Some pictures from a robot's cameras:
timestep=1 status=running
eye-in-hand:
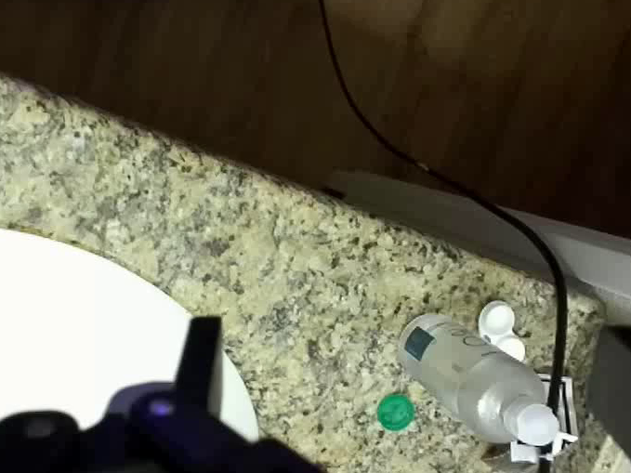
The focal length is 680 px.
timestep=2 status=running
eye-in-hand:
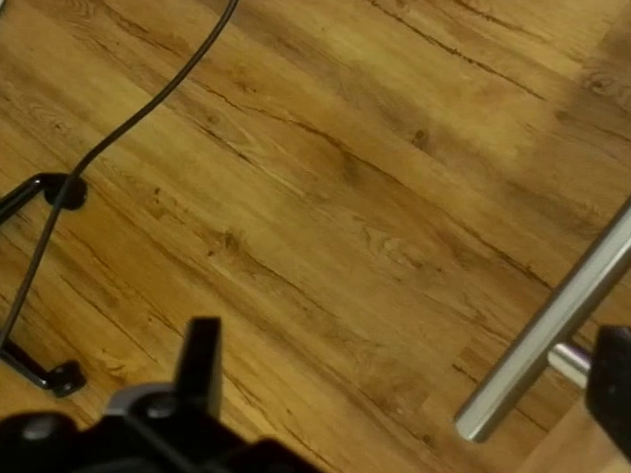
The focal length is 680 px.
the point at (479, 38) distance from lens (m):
0.98
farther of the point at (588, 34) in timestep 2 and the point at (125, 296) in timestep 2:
point at (125, 296) in timestep 2
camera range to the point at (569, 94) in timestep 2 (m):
0.93
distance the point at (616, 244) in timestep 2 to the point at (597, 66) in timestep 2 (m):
0.82
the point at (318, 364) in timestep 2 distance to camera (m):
1.13
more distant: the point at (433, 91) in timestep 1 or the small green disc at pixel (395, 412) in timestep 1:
point at (433, 91) in timestep 1
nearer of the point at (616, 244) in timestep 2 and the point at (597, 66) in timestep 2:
point at (616, 244) in timestep 2
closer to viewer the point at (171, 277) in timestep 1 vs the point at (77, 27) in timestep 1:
point at (171, 277) in timestep 1
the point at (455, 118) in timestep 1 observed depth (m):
1.51
